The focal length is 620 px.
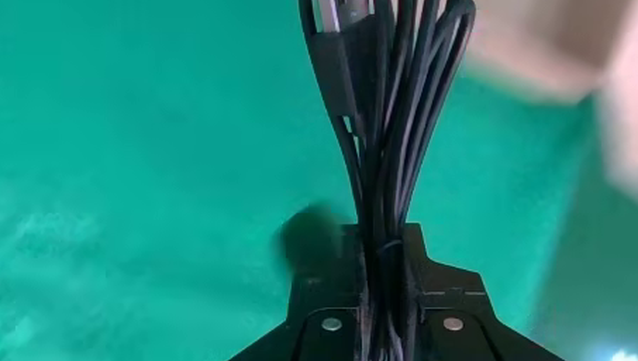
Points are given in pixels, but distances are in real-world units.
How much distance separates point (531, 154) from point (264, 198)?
0.599 ft

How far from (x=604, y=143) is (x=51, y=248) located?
0.360 meters

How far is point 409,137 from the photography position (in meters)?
0.136

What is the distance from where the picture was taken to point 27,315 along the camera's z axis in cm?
32.9

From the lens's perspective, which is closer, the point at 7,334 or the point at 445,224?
the point at 7,334

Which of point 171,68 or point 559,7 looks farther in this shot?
point 559,7

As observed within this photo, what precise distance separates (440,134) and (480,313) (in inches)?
11.06

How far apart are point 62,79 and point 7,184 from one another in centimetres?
6.0

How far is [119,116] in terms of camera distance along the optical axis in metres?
0.333

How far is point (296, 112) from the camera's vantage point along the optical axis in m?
0.359

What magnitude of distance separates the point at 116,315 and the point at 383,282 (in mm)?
243

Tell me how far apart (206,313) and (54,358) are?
0.085 metres

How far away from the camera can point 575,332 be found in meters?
0.434

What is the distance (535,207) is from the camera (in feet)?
1.355

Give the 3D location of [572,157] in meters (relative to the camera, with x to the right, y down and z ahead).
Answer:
(0.174, -0.016, 0.417)

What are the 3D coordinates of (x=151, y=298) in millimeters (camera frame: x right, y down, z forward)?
(-94, 67, 346)

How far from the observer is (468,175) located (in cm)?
39.6

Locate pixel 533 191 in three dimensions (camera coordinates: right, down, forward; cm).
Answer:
(14.5, 0.7, 41.1)

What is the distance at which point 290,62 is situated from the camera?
35.6 centimetres

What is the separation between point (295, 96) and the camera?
35.8cm

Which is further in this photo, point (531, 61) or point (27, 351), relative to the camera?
point (531, 61)
